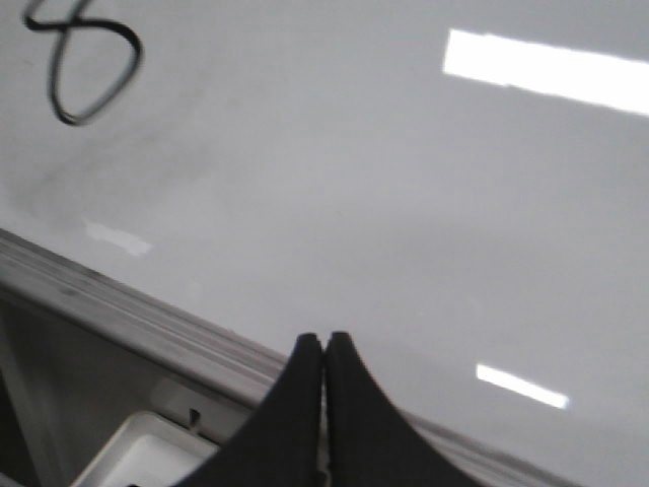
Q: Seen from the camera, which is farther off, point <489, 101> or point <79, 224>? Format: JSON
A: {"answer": "point <79, 224>"}
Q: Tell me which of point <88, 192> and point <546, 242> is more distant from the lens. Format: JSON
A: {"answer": "point <88, 192>"}
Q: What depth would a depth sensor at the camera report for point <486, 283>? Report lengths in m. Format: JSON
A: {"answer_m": 0.164}
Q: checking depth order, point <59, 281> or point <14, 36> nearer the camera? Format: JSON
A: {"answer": "point <59, 281>"}
